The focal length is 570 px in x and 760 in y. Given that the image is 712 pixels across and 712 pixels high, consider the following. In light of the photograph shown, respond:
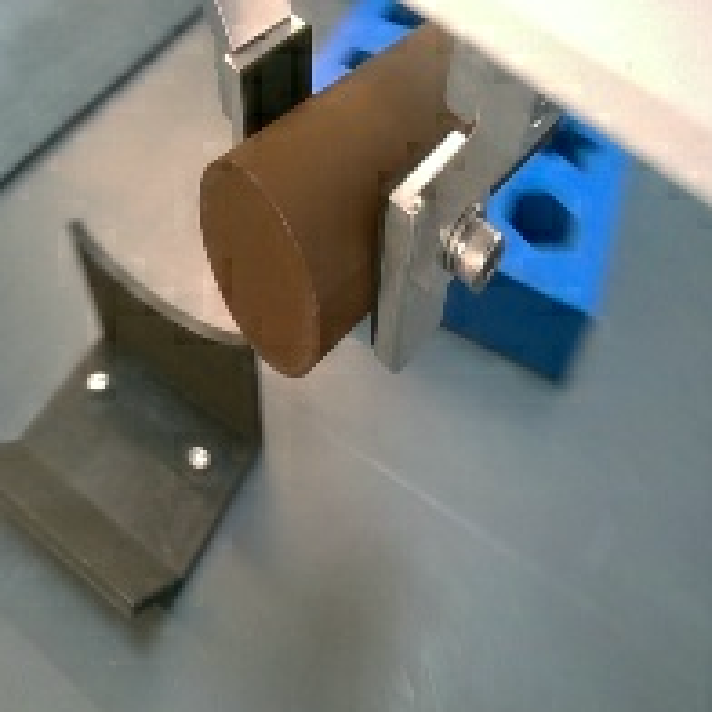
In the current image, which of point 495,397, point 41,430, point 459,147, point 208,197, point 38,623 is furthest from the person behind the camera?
point 495,397

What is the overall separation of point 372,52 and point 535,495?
0.910 ft

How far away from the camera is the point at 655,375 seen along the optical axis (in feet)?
1.24

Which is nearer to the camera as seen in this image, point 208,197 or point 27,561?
point 208,197

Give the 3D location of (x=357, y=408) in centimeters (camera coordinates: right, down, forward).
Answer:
(0.0, 2.4, 34.5)

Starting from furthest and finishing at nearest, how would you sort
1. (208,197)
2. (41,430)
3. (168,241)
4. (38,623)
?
(168,241) → (41,430) → (38,623) → (208,197)

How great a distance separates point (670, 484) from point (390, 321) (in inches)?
11.15

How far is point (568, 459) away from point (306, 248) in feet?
0.90

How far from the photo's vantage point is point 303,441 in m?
0.33

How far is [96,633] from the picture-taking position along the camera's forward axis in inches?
10.52

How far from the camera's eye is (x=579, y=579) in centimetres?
30.5

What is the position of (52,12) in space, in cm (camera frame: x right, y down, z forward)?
(-25.2, -21.5, 45.4)

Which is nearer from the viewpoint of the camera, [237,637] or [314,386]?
[237,637]

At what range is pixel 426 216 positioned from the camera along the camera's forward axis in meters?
0.11

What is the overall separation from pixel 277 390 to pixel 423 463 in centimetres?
9.3

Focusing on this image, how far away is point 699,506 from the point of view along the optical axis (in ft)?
1.09

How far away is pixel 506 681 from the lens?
27.6cm

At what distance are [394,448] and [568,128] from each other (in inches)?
8.82

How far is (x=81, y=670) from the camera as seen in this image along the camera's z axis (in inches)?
10.18

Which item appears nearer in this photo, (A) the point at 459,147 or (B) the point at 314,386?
(A) the point at 459,147

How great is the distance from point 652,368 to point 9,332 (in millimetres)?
417

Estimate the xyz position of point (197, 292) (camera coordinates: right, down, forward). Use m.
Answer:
(-0.108, -0.032, 0.380)

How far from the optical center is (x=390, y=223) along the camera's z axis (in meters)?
0.11
